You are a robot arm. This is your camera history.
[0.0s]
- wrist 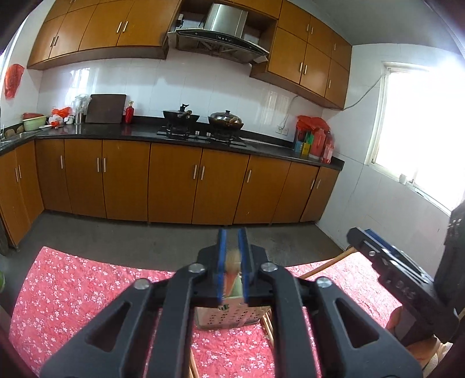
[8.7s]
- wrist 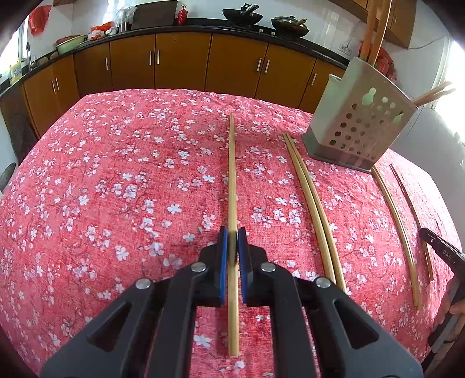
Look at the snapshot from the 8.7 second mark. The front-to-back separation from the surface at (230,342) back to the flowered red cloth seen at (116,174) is 0.07 metres.
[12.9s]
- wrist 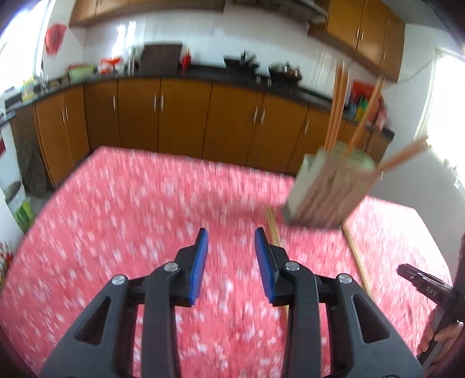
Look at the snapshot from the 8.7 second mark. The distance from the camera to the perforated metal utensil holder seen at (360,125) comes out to 0.17 metres.
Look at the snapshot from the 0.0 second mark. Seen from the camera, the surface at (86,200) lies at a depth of 1.12 metres.
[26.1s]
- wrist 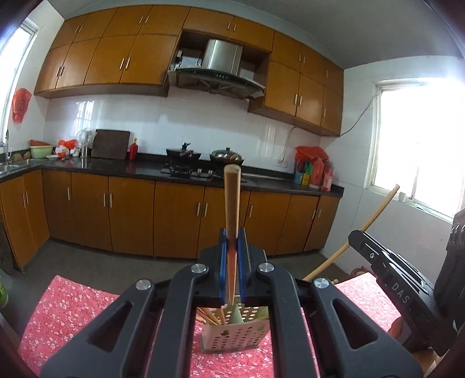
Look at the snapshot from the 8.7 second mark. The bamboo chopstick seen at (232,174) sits 0.16 metres from the camera.
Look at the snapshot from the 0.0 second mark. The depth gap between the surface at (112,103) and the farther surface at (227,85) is 0.32 metres.
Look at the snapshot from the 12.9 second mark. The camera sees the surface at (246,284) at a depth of 0.20 metres.
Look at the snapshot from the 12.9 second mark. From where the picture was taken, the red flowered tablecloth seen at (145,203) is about 0.27 metres away.
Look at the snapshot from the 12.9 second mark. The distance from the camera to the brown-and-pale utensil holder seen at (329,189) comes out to 0.24 metres.
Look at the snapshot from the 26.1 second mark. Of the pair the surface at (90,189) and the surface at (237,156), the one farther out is the surface at (237,156).
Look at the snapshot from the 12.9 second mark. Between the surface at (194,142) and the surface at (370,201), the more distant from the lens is the surface at (194,142).
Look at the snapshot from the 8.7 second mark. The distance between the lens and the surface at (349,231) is 0.15 metres.
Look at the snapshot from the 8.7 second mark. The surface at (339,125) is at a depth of 0.17 metres.
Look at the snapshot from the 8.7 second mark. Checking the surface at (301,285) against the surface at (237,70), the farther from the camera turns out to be the surface at (237,70).
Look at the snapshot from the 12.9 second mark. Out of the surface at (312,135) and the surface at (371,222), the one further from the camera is the surface at (312,135).
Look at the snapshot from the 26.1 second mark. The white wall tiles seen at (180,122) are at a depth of 1.69 metres.
